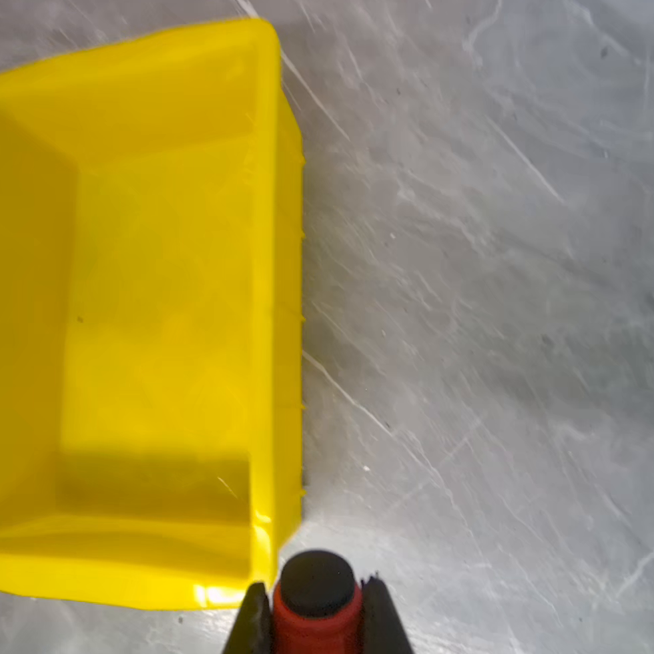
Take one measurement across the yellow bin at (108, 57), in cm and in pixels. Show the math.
Physical size ≈ 24.8 cm
Opposite edges: (106, 604), (161, 31)
Apparent size = √((161 - 106)² + (604 - 31)²) = 576 px
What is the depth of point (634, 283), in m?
0.223
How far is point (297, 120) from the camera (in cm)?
28.0
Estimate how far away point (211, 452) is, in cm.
26.5
